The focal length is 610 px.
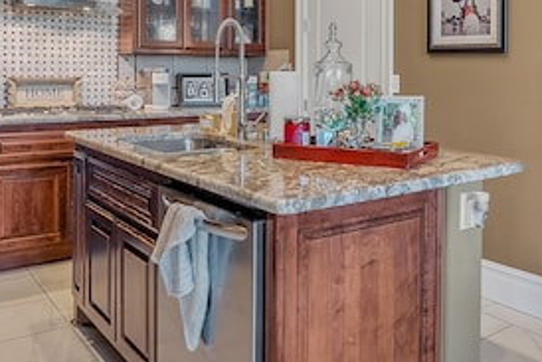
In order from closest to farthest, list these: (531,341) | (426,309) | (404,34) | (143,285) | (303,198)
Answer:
(303,198) < (426,309) < (143,285) < (531,341) < (404,34)

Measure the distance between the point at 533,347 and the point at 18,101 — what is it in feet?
11.8

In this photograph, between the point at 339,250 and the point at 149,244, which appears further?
the point at 149,244

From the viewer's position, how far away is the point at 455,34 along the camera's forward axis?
341cm

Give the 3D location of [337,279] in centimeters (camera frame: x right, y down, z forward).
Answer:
(19, 27, 175)

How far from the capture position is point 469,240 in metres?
2.05

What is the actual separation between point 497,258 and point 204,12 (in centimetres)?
285

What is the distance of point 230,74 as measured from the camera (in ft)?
17.6

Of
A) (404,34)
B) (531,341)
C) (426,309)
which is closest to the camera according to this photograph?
(426,309)

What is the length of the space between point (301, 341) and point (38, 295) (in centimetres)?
238

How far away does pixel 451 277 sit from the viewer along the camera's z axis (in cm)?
201

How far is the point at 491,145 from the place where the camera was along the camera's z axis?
3317 millimetres

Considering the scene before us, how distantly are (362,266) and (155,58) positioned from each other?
365cm

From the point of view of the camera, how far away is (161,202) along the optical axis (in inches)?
84.7

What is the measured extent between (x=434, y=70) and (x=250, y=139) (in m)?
1.51

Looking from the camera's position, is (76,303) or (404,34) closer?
(76,303)

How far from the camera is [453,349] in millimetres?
2042

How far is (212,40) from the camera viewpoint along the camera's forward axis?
484 centimetres

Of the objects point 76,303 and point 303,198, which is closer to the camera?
point 303,198

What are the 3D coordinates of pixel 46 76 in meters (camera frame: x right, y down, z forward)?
(-1.61, -0.78, 4.55)

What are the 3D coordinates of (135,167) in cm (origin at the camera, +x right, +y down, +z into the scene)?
(-50, -6, 237)

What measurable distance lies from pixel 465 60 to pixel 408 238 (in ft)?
6.18

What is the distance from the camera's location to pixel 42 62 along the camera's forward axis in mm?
4535
